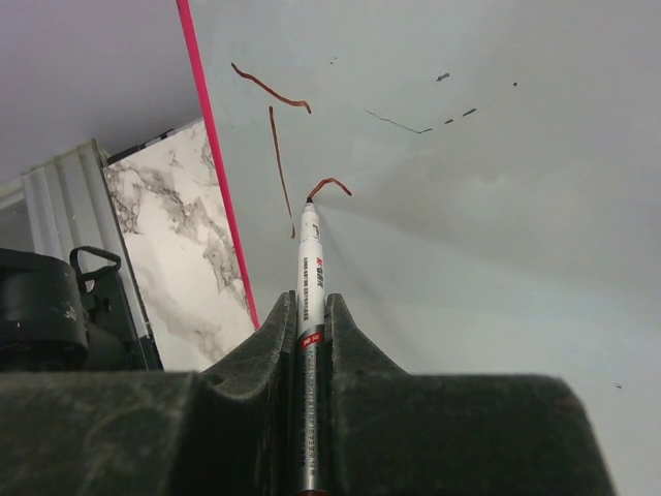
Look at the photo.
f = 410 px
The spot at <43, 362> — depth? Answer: Maybe 25.0 cm.
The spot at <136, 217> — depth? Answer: Roughly 43.3 cm from the viewpoint.
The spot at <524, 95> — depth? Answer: I'd say 12.1 cm.
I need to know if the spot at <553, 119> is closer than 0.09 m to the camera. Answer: no
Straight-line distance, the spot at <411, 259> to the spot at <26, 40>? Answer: Somewhere around 43.1 cm.
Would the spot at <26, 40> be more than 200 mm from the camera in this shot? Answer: yes
